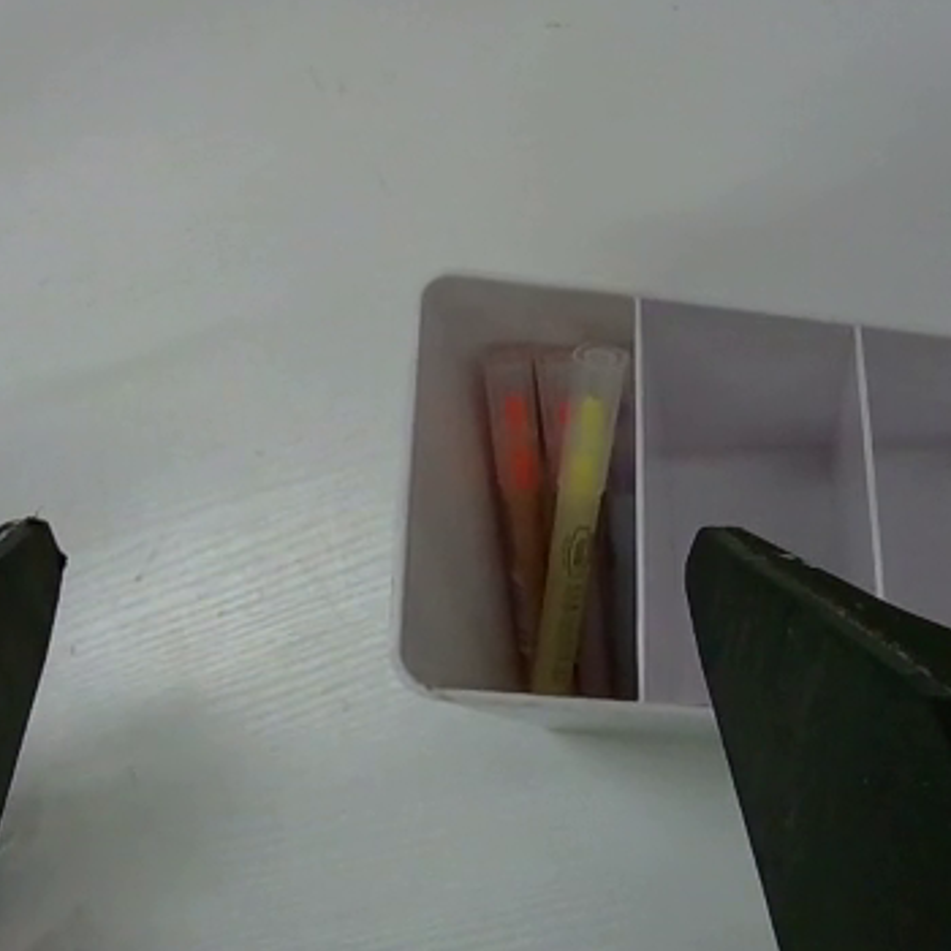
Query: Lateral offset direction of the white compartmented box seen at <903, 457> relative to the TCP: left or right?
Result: right
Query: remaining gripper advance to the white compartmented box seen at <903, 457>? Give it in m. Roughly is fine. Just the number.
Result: 0.11
